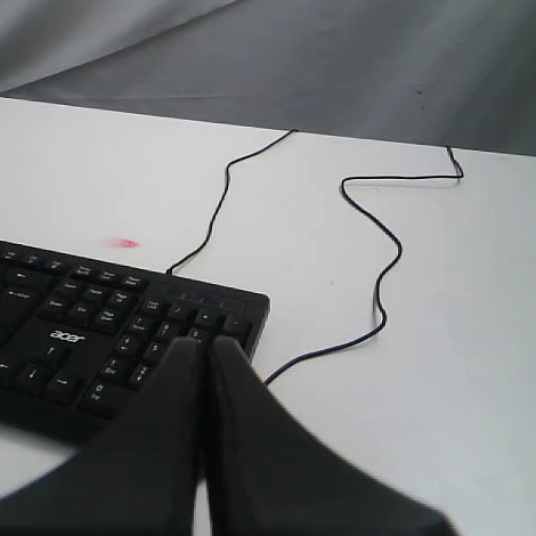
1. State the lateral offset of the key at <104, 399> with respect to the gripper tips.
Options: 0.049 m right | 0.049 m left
0.049 m left
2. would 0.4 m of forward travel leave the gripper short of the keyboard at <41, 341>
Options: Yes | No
No
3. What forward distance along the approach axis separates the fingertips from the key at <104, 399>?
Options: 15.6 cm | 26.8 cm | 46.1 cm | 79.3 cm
15.6 cm
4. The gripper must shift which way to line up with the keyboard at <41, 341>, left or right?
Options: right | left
left
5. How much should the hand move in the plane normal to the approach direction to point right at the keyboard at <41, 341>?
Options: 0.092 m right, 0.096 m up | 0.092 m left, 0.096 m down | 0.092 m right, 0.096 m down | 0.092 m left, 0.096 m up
0.092 m left, 0.096 m down
